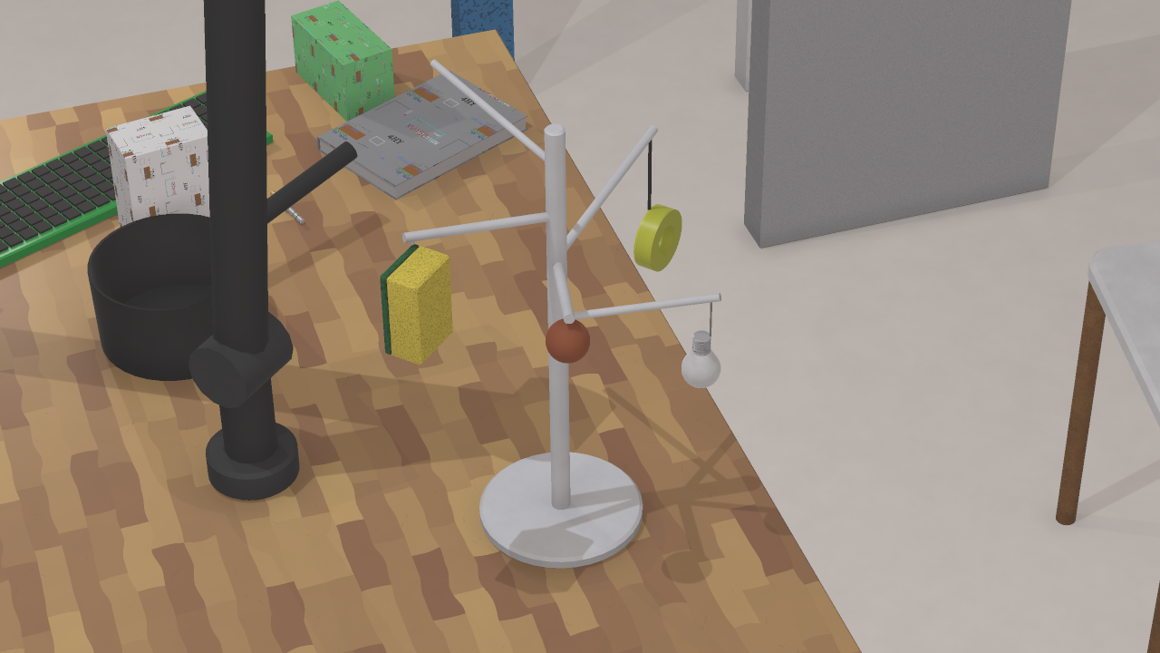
Which is further off, the ball located at (567,341) or the box located at (343,59)? Format: JSON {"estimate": "box"}
Tell me: the spot at (875,503) or the bulb located at (700,362), which is nearer the camera? Format: JSON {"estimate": "bulb located at (700,362)"}
Does the gap between the lens and the book located at (421,135) exceed 7.9 ft? Format: JSON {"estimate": true}
Range to the spot at (391,156)? Measure in feet. Roughly is fine. Format: JSON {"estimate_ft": 10}
Please report the distance between the lens and the spot at (352,77). Measure in feet. Roughly is fine. Format: JSON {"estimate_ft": 10}
